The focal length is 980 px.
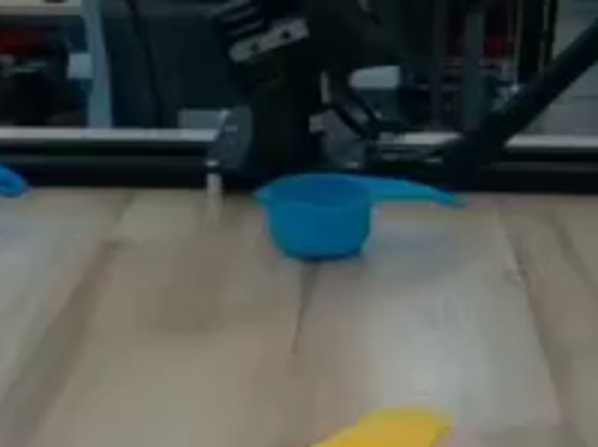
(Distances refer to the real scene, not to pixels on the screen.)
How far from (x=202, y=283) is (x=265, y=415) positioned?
0.171 metres

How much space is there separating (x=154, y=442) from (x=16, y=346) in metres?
0.134

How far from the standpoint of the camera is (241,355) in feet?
1.704

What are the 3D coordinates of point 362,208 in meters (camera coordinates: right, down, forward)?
(0.042, -0.009, 0.636)

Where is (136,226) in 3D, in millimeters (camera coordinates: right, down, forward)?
(-114, 4, 716)

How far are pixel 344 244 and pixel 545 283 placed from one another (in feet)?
0.434

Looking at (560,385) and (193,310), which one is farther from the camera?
(193,310)

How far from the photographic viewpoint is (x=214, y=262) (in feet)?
2.131

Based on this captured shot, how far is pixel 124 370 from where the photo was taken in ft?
1.662

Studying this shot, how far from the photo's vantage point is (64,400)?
47.7cm

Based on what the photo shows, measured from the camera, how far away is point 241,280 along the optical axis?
2.019ft

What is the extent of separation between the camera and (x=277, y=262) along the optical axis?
2.128 feet

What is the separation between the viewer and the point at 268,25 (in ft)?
2.106

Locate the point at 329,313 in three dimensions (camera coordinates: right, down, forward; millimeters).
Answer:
(19, 53, 569)

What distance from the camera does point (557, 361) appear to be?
504 mm

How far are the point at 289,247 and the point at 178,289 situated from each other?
8.3cm

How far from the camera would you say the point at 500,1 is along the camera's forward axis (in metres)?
0.617

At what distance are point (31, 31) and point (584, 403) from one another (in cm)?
318.8

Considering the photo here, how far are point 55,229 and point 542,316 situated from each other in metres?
0.351
